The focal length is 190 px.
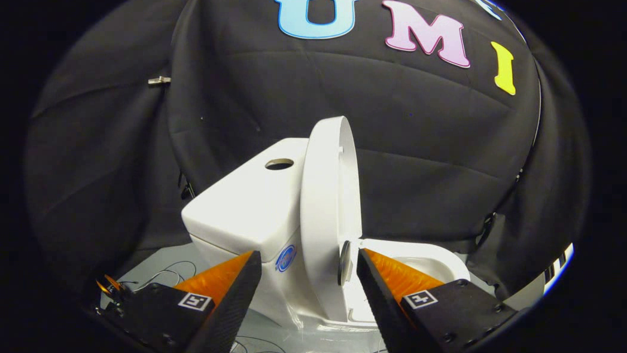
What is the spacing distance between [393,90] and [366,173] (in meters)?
0.402

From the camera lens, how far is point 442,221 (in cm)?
85.3

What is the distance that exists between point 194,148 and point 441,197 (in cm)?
127.2

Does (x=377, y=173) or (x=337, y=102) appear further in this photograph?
(x=377, y=173)

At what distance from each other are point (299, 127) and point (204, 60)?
0.606 metres

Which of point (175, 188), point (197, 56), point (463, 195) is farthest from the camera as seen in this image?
point (175, 188)

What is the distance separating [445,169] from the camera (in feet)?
2.328

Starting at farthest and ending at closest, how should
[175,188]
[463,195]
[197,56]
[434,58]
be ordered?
[175,188], [463,195], [197,56], [434,58]

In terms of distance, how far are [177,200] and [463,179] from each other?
1.558 metres

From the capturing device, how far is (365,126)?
68.9 cm

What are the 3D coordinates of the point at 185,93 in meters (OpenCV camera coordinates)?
(-0.595, -0.439, 0.665)

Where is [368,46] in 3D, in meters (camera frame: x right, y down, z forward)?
(0.203, -0.542, 0.522)

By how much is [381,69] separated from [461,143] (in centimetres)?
48.9

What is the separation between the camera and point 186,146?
814 mm

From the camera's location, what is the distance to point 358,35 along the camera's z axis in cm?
50.1

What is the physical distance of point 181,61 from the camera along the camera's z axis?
557 mm

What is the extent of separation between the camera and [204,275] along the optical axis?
0.102 meters

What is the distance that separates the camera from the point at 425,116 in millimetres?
620

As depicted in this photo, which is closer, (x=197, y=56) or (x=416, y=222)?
(x=197, y=56)

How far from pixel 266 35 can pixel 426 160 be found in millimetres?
883

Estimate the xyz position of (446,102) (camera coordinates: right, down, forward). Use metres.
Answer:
(0.524, -0.329, 0.567)

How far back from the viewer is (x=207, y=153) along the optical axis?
880 millimetres

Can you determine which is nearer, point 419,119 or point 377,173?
point 419,119
